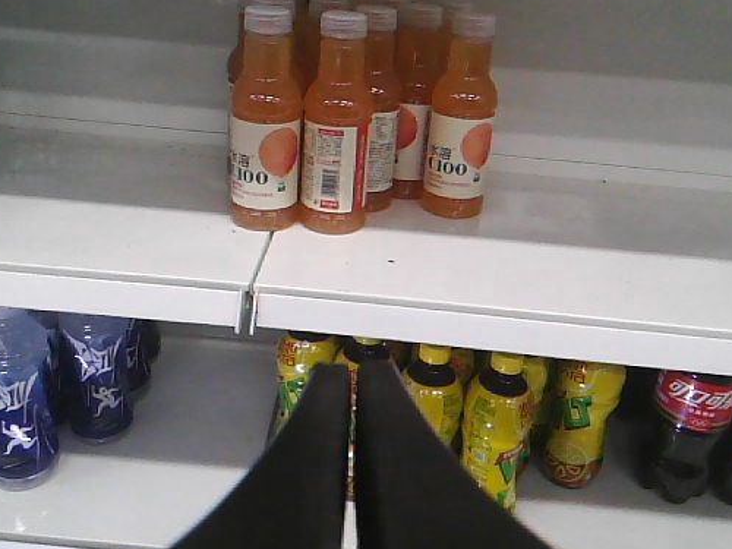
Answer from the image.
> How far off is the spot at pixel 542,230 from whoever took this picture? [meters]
about 0.731 meters
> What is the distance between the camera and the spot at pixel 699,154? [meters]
about 0.864 meters
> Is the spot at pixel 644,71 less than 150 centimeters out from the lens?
yes
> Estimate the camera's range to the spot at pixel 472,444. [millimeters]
about 728 millimeters
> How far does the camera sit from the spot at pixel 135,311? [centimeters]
about 59.0 centimeters
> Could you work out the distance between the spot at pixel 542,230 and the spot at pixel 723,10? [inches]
about 12.9 inches
